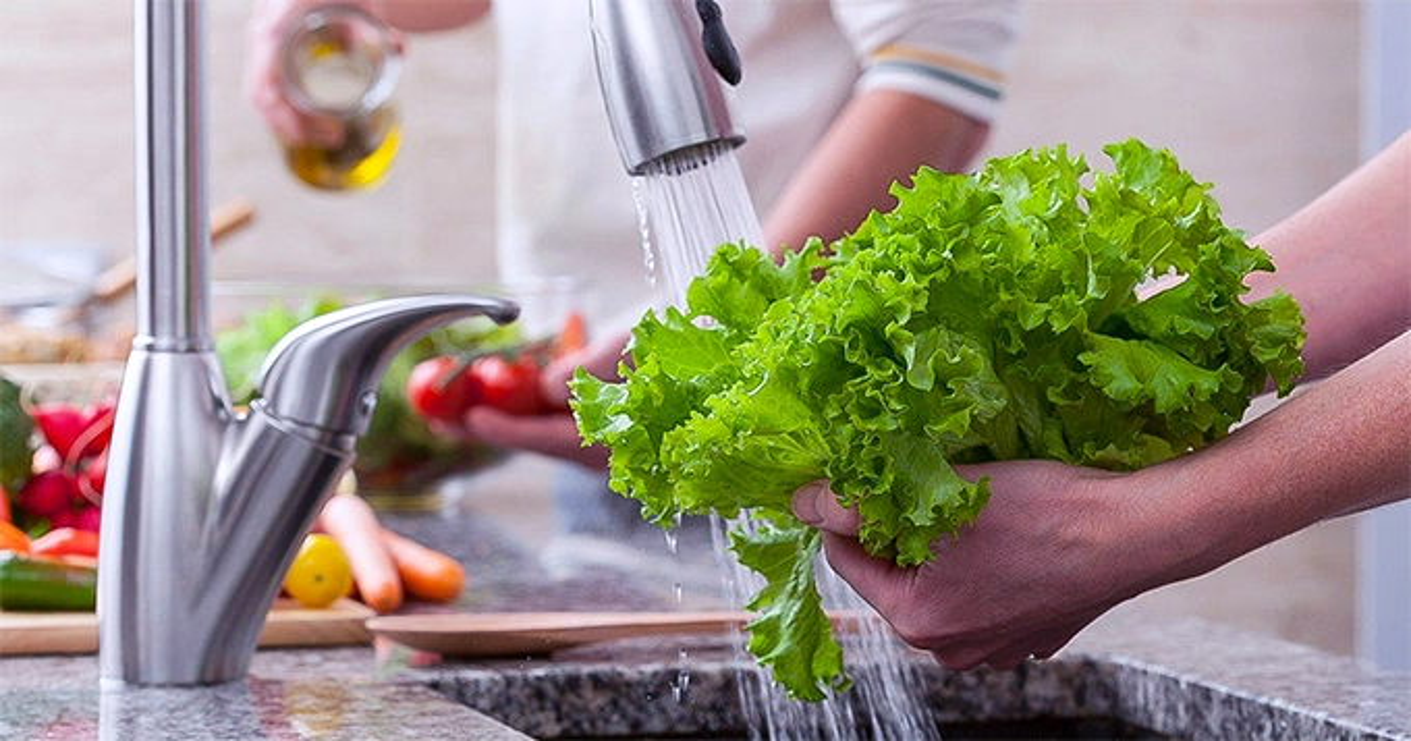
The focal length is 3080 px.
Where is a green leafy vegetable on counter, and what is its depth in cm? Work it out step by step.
Pixel: (941, 364)
Opposite edges: (611, 482), (1258, 252)
Apparent size = √((1258 − 611)² + (482 − 252)²) = 687 px
Real size ≈ 26.9 cm
Depth = focal length × real size / apparent size = 3080 × 26.9 / 687 = 120.6 cm
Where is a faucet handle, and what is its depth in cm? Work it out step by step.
Pixel: (355, 358)
Opposite edges: (262, 405), (511, 302)
Apparent size = √((511 − 262)² + (405 − 302)²) = 269 px
Real size ≈ 12.7 cm
Depth = focal length × real size / apparent size = 3080 × 12.7 / 269 = 145.4 cm
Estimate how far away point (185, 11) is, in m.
1.433
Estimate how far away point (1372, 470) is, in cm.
118.9
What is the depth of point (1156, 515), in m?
1.188
